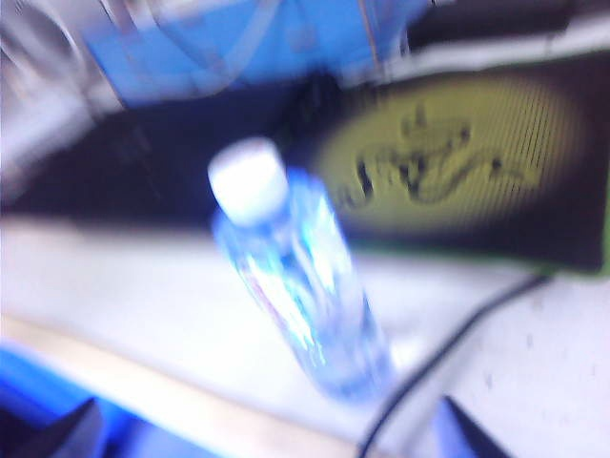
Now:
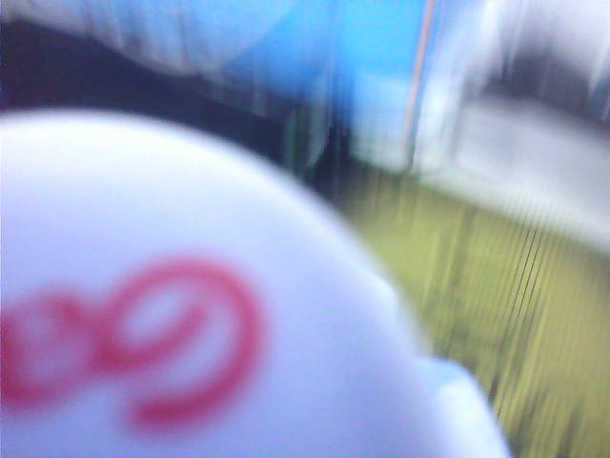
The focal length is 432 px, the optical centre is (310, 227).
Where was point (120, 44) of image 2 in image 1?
[188, 95]
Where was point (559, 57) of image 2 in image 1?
out of view
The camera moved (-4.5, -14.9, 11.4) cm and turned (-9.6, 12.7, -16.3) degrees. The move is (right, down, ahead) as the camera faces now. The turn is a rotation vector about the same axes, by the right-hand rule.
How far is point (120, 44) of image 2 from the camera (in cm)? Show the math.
In image 1: (188, 95)
Lens distortion: small
With the camera's turn undone = (188, 95) rotated by (9.6, -12.7, 16.3) degrees = (125, -55)
Parallax in y = -55 - 44 = -99 px
Pixels from centre = -55 - 227 = -282 px
Depth = (focal length * move down - pixels from centre * move ahead) / parallax = (432 * (-14.9) - (-282) * 11.4) / (-99) = (-6436.8 - (-3214.8)) / (-99) = -3222 / (-99) = 32.5 cm
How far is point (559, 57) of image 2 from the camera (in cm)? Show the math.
In image 1: out of view, so can't triangulate
Estimated depth ≈ 32.3 cm
